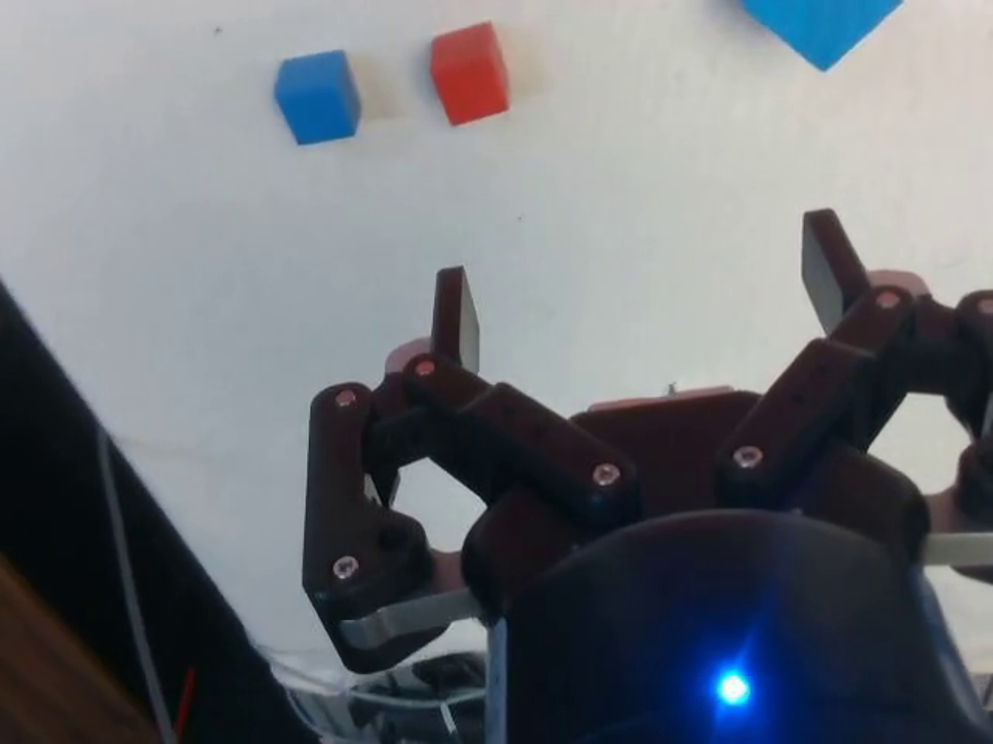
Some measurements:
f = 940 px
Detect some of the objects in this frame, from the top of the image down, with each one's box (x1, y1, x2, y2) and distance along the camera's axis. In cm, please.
1. red cube: [430, 22, 509, 126]; 41.4 cm
2. blue square object: [275, 50, 362, 146]; 42.6 cm

